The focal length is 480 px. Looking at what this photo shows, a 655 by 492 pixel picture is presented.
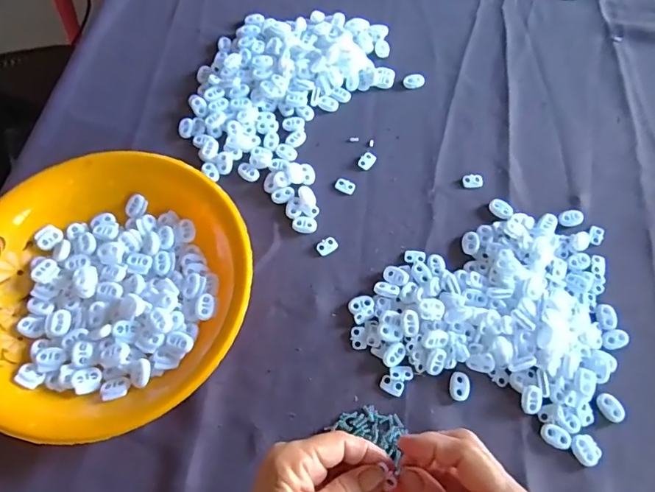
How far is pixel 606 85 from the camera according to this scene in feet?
1.742

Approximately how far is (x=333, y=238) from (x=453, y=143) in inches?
6.62

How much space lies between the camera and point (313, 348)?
1.315 ft

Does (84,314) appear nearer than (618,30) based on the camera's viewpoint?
Yes

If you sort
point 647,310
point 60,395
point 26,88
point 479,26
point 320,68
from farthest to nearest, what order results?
point 26,88, point 479,26, point 320,68, point 647,310, point 60,395

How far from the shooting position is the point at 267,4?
57.7cm

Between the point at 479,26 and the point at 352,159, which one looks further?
the point at 479,26

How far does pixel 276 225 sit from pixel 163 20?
0.312 m

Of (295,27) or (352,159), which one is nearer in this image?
(352,159)

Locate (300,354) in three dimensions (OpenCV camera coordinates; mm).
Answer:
(-23, 91, 399)

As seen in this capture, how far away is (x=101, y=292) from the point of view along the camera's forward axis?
404mm

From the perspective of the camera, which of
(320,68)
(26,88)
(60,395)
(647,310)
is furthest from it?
(26,88)

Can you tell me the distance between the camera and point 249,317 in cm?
40.7

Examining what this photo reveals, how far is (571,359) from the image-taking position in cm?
38.6

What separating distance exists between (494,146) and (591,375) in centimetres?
23.8

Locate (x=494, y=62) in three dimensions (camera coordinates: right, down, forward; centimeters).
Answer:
(18.9, -20.7, 53.9)

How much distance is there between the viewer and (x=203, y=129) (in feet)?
1.614

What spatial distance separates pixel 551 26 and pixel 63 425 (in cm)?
64.4

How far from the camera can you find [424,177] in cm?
47.3

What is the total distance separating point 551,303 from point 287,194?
0.254 meters

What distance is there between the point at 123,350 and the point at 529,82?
0.491 m

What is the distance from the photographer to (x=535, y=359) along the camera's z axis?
15.04 inches

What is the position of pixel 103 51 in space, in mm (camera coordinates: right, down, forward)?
(-252, -218, 535)
